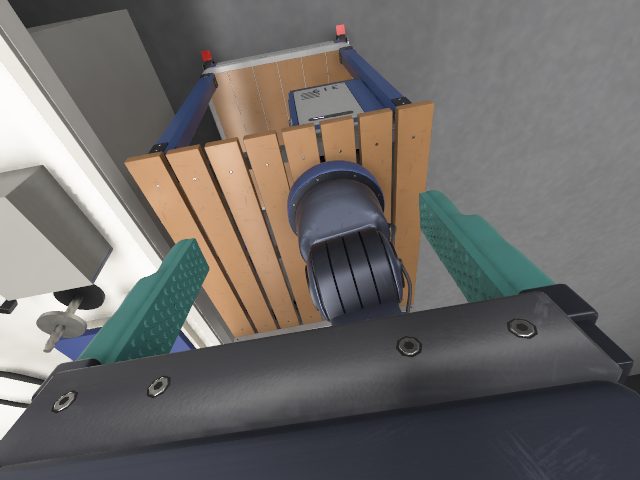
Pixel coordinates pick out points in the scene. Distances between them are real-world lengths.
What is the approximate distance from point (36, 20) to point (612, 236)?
10.848 feet

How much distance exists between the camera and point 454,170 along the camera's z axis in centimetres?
162.9

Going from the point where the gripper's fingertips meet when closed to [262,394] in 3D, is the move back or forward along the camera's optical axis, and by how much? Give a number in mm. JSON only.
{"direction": "back", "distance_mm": 97}

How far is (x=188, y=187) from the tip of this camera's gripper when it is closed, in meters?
0.508

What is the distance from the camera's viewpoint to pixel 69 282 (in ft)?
2.017

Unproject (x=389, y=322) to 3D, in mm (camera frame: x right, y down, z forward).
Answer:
(14, 17, 63)

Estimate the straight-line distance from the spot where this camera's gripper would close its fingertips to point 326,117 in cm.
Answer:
54.9

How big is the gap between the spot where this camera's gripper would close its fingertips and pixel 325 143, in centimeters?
44.3

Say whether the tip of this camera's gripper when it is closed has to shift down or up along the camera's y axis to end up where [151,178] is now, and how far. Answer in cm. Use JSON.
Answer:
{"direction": "up", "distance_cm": 11.1}

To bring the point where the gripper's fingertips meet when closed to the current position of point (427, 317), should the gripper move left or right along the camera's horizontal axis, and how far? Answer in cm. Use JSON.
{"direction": "right", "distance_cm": 2.8}

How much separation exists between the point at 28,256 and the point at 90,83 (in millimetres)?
460

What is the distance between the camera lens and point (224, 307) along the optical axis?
2.740 ft

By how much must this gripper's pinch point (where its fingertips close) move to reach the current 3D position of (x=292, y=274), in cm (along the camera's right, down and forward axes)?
(-6.5, 9.2, 62.8)

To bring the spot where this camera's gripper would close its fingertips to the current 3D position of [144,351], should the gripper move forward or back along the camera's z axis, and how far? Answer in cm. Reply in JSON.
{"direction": "back", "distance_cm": 5.2}

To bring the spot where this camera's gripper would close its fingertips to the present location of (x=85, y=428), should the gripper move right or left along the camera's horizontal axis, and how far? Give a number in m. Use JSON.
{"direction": "left", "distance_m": 0.038}

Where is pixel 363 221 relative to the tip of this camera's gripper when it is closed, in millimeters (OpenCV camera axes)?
(79, -28, 361)

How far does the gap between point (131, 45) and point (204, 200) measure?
2.531 feet

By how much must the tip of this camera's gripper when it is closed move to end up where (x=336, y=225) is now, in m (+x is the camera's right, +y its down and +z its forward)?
(0.034, -0.021, 0.367)

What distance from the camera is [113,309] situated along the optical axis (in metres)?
0.846

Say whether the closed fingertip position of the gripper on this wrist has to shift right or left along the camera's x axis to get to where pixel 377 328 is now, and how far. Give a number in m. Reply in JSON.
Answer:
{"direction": "right", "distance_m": 0.018}
